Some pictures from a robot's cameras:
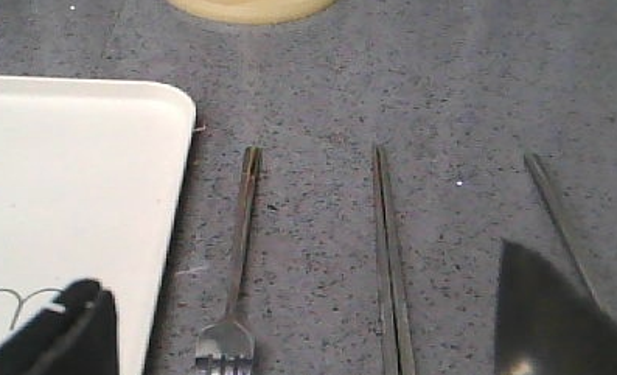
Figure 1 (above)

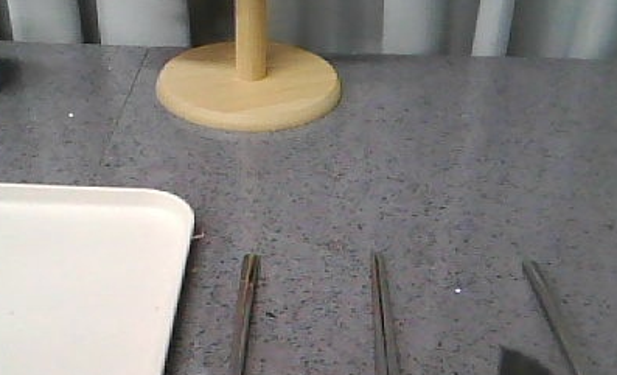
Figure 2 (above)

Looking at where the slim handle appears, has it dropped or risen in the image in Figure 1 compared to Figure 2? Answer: Risen.
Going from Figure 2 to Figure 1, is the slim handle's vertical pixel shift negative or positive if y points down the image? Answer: Negative.
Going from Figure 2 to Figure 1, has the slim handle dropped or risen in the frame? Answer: Risen.
